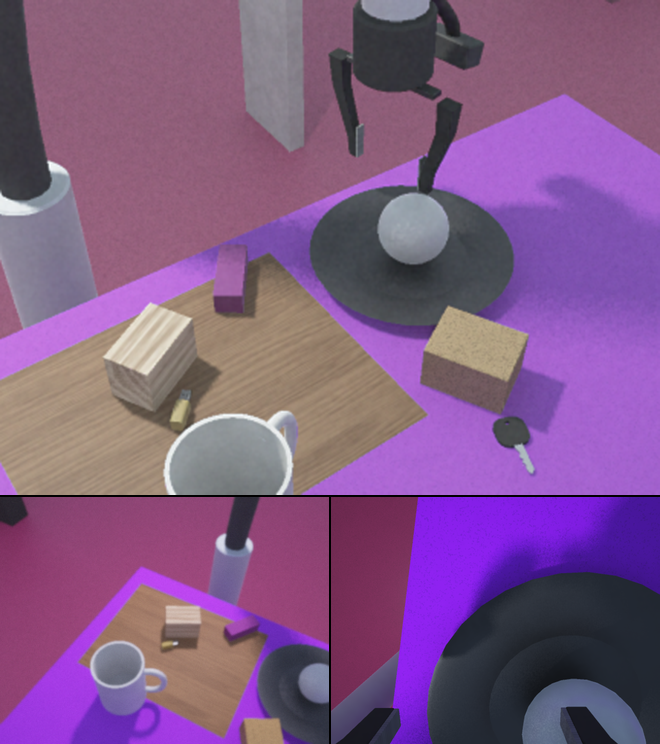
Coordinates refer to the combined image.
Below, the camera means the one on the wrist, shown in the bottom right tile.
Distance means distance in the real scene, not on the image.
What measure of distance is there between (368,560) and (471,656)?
1.049m

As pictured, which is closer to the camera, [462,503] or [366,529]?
[462,503]

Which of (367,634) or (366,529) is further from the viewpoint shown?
(367,634)

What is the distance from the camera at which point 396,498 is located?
0.960 meters

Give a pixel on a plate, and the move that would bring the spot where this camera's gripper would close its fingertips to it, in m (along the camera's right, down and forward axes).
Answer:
(545, 652), offset (0.041, -0.023, 0.051)

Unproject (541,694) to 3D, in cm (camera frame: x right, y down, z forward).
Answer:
(2.7, 4.4, 13.9)

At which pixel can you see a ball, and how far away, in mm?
(576, 695), 123 mm

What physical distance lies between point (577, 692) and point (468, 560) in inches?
3.98

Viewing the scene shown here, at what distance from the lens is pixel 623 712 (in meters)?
0.118

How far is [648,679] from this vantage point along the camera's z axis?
164 mm

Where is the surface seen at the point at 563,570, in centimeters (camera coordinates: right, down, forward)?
(4.5, -3.2, 15.3)

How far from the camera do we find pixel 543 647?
16.0 cm

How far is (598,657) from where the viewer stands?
0.162 metres

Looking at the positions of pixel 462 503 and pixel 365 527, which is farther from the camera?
pixel 365 527

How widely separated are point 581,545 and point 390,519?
1032 mm

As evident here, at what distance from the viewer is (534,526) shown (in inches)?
5.78

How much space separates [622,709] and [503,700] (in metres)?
0.078

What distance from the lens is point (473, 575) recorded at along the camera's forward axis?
15.3 centimetres

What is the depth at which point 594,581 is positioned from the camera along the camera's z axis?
0.462 feet
